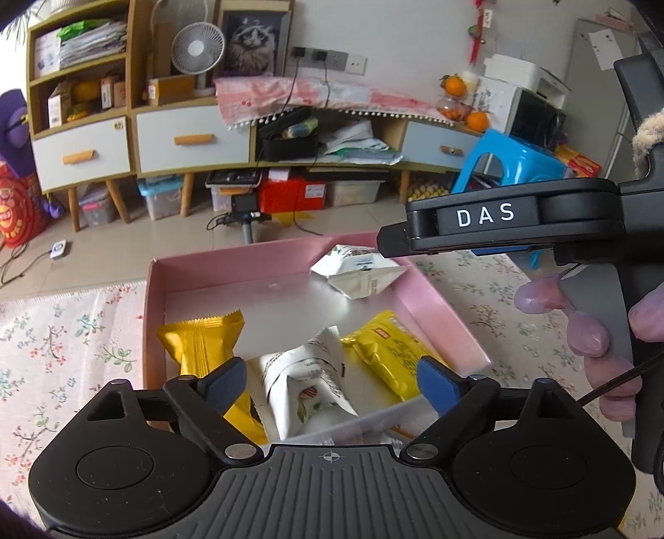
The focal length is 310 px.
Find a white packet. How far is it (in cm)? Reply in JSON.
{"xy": [358, 272], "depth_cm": 28.5}
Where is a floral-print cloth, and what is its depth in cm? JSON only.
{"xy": [93, 326], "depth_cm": 23.9}
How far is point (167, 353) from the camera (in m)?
0.23
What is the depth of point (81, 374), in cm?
20.0
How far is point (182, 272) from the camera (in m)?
0.28
